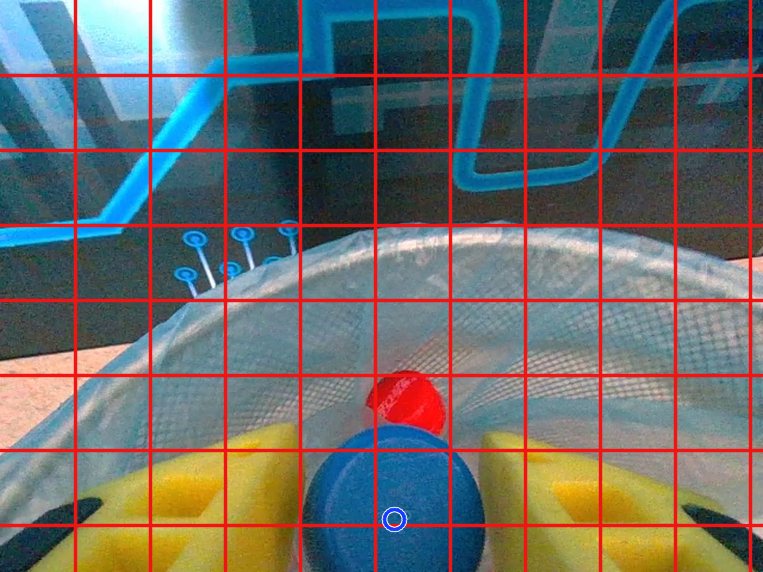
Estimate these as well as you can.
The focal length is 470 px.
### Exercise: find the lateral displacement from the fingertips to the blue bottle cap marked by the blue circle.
Right by 1 millimeter

